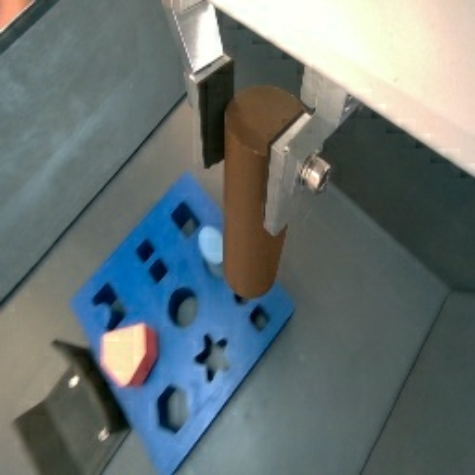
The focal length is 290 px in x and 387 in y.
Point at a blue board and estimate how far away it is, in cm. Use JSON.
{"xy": [160, 268], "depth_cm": 43.9}
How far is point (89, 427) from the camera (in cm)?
40.5
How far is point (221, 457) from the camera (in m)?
0.386
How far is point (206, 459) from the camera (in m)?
0.387
